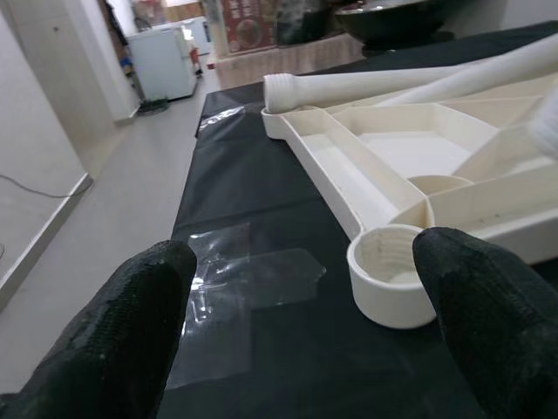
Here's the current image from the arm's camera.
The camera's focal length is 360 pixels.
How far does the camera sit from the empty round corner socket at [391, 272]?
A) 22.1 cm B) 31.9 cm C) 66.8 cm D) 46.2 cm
A
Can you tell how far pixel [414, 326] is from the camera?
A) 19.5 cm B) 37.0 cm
A
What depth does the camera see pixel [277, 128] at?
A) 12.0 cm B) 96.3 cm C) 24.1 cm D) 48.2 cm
D
